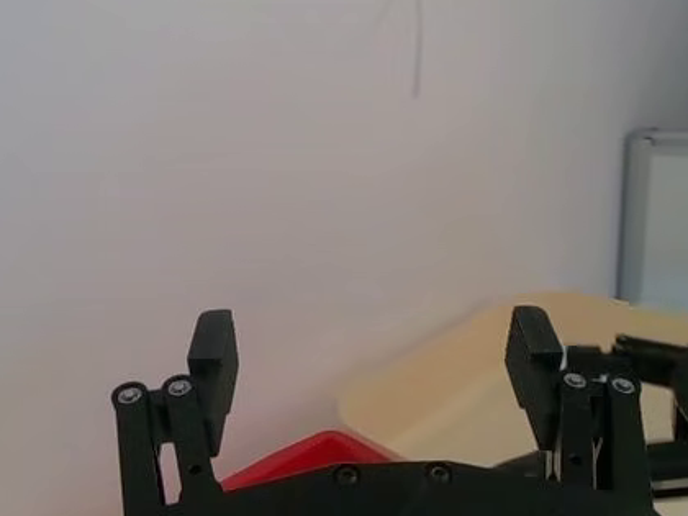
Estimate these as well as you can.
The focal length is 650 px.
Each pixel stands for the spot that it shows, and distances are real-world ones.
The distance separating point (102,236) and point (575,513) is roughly 36.7cm.
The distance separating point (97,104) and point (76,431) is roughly 20.9cm.
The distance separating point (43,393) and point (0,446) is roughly 3.7cm.
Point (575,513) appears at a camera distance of 10.9cm.
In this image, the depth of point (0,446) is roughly 38.6cm.
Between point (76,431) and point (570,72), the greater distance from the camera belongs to point (570,72).
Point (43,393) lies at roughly 40.2cm from the camera.
